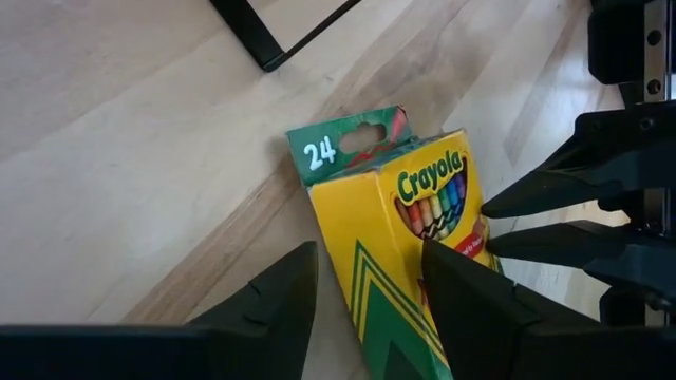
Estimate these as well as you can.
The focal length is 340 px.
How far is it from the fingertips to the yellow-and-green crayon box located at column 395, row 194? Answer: 0.021 m
